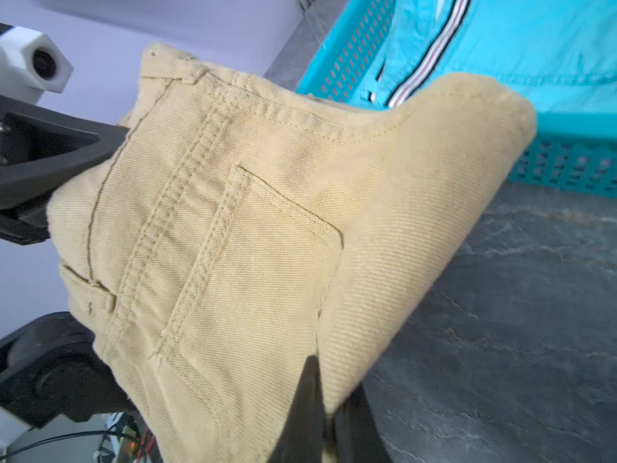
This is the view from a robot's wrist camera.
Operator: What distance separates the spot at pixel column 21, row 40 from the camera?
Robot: It's roughly 18.2 centimeters from the lens.
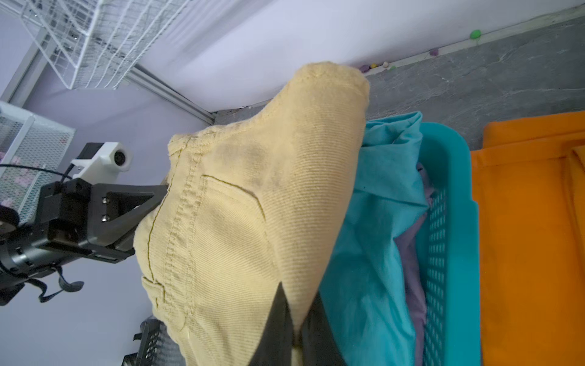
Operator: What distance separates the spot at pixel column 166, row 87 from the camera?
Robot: It's roughly 61.8 centimeters from the lens.
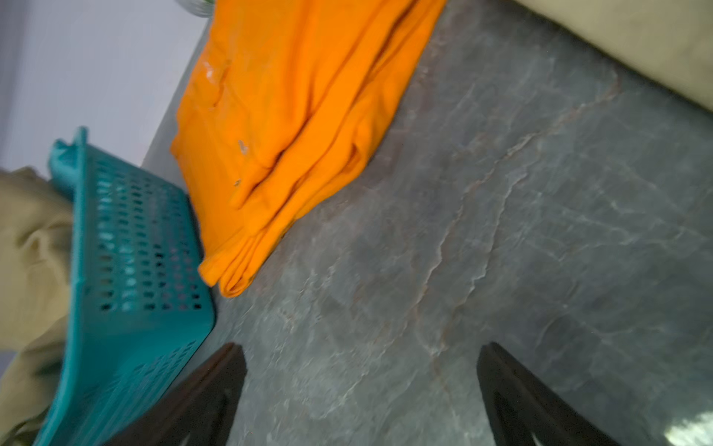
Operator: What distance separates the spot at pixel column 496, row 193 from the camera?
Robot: It's roughly 12.6 centimeters from the lens.
